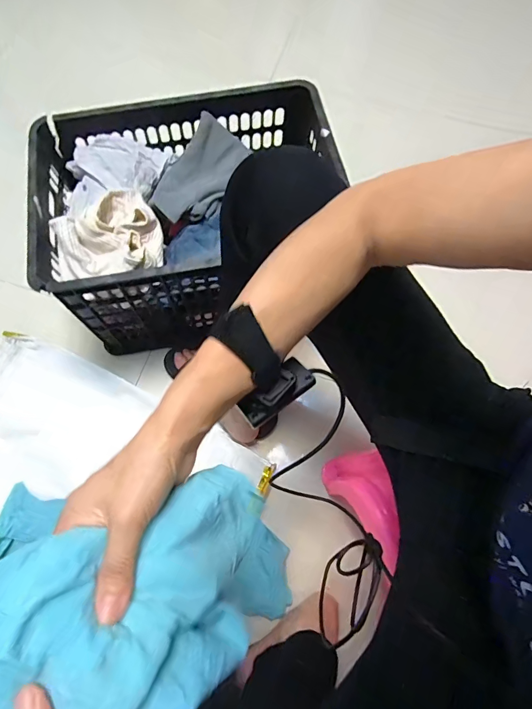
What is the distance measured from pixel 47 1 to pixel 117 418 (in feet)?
6.62

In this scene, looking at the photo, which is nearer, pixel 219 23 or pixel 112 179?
pixel 112 179

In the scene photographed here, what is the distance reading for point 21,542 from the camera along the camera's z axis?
0.60 m

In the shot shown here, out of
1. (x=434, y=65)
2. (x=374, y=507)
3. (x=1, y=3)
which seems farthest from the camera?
(x=1, y=3)

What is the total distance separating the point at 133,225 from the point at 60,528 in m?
0.48

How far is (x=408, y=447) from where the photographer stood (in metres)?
0.38

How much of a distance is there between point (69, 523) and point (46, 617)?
0.174ft

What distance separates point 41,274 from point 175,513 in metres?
0.45

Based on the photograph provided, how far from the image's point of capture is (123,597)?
8.46 inches

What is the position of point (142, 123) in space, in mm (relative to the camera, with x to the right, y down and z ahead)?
(-220, -408, 673)

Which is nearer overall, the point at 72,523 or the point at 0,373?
the point at 72,523

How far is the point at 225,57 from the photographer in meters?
1.81

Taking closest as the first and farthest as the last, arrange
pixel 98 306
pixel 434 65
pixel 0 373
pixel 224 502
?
pixel 224 502 < pixel 98 306 < pixel 0 373 < pixel 434 65

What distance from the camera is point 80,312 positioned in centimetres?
60.2

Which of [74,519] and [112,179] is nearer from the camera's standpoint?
[74,519]

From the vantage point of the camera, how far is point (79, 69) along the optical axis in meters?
1.90

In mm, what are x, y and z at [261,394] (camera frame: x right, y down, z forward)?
(-5, 33, 306)

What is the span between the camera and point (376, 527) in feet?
1.70

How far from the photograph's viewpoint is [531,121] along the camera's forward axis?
3.356ft

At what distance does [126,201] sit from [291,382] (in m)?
0.48

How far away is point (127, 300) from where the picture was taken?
0.59m

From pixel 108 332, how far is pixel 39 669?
0.56m

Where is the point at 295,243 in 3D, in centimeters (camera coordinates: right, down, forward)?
(2.1, -8.2, 28.7)
